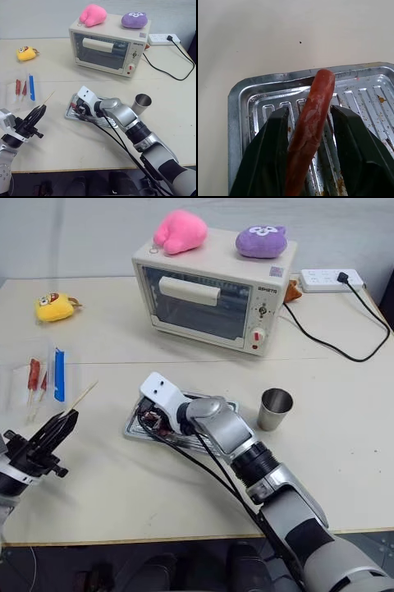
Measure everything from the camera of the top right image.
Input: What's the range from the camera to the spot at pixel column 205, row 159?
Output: 10.6 centimetres
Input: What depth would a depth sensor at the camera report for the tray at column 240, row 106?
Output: 11.1 centimetres
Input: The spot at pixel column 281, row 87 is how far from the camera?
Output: 12.3 centimetres
